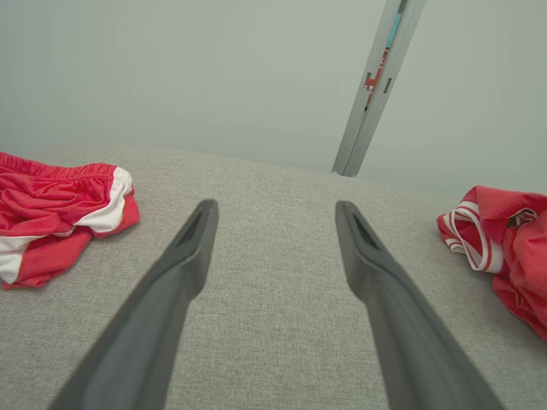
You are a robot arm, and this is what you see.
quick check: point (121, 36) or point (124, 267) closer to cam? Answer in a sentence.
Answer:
It looks like point (124, 267) is nearer.
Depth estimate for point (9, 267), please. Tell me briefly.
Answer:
Close to 19.3 centimeters.
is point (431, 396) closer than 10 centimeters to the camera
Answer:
Yes.
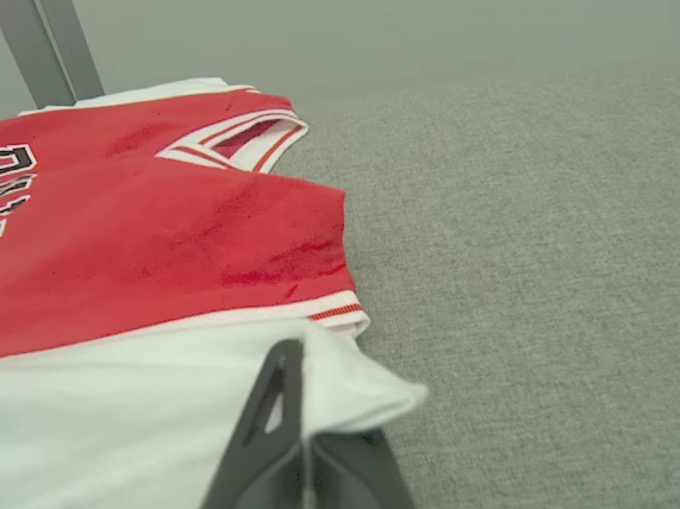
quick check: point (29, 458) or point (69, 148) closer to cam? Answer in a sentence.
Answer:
It looks like point (29, 458) is nearer.
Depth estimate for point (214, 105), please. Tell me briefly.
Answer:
Close to 32.6 centimeters.
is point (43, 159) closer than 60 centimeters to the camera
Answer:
Yes.
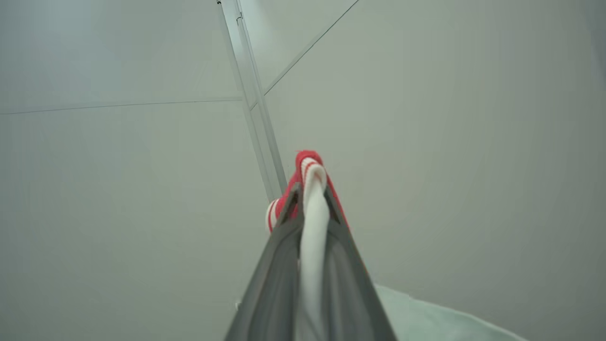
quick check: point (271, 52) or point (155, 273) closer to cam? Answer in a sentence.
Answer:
It looks like point (155, 273) is nearer.
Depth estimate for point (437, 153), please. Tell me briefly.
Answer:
Close to 51.5 centimeters.
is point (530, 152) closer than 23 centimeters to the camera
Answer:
No.
